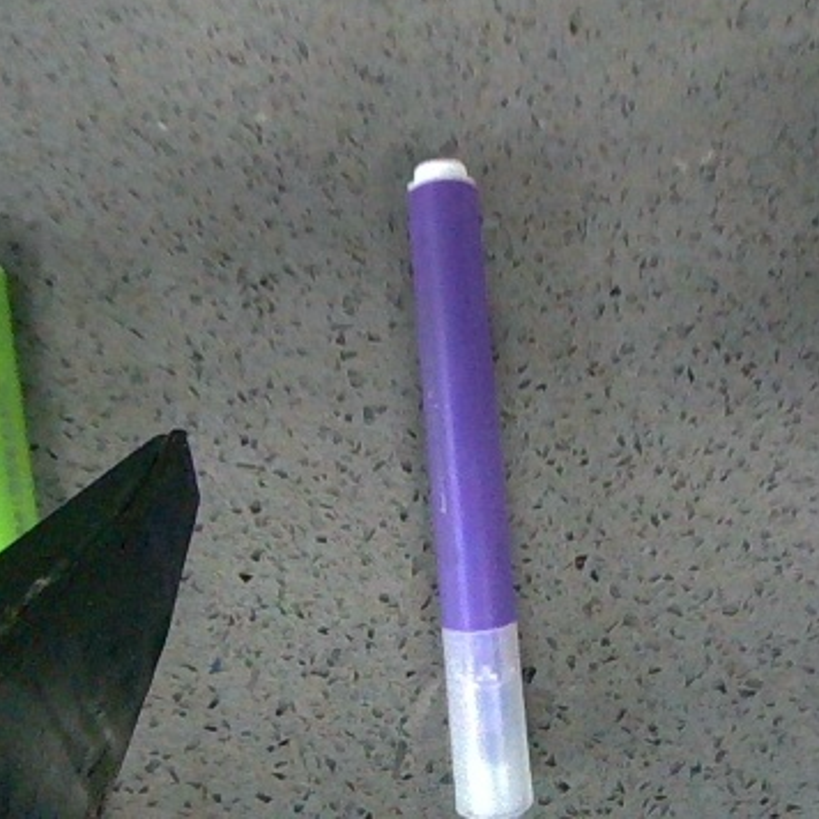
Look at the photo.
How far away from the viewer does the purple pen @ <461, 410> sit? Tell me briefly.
About 18.6cm.
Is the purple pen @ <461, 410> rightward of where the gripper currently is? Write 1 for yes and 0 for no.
0
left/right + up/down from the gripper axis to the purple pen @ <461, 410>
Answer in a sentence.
It's 1.1cm to the left and 4.6cm down in the gripper's frame.
